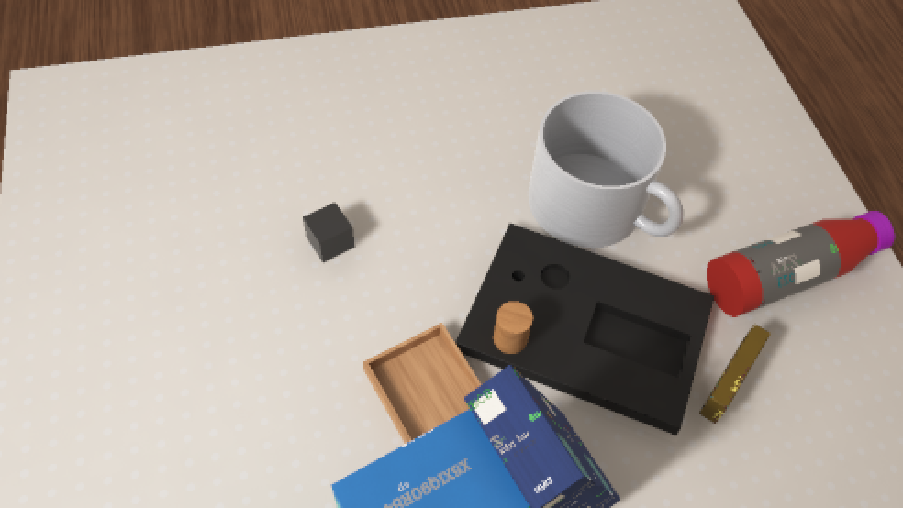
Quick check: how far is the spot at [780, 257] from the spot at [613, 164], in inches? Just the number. 5.9
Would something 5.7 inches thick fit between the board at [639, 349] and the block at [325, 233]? Nope
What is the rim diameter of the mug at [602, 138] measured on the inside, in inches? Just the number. 3.3
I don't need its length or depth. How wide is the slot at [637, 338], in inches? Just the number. 1.3
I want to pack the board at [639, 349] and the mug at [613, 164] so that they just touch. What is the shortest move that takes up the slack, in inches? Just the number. 0.3
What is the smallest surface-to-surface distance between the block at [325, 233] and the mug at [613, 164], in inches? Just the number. 5.2
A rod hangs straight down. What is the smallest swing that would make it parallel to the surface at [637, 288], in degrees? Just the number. 90
